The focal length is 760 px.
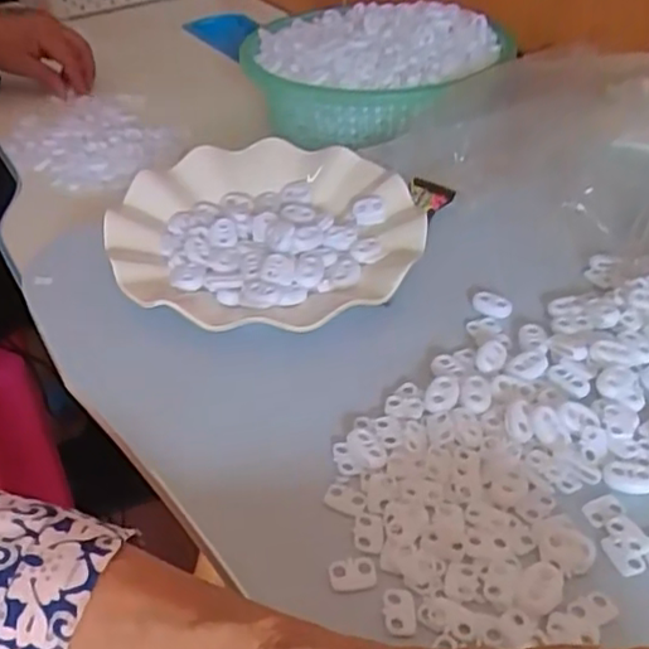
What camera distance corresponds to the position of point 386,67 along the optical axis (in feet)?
2.147

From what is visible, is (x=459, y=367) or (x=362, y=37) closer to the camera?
(x=459, y=367)

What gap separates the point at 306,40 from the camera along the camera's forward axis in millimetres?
679

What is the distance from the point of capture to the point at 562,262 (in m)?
0.459

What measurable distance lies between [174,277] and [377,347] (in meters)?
0.118

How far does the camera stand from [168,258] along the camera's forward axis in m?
0.444

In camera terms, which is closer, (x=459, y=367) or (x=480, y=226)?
(x=459, y=367)

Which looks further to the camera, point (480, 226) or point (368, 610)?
point (480, 226)

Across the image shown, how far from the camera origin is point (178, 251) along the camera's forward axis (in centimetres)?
44.6

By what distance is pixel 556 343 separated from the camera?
0.400m

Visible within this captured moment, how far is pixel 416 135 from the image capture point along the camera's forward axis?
1.824 ft

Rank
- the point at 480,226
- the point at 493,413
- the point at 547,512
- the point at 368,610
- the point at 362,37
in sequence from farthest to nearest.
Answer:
the point at 362,37 > the point at 480,226 > the point at 493,413 > the point at 547,512 > the point at 368,610

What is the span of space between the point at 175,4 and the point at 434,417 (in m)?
1.023

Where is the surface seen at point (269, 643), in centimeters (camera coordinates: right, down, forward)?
(-1.7, 9.9, 23.6)

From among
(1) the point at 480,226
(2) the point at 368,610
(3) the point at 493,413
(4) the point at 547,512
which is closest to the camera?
(2) the point at 368,610

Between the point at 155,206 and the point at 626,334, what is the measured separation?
29.1 centimetres

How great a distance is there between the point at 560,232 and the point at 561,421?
15.8 cm

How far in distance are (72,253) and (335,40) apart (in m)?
0.342

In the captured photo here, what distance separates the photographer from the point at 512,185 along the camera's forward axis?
501 millimetres

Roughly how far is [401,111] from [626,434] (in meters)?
0.348

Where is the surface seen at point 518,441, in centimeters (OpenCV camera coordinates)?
(8.8, 5.3, 34.7)

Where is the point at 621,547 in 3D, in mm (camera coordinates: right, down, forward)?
(121, 91, 311)

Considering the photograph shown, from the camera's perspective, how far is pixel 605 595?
0.975 ft
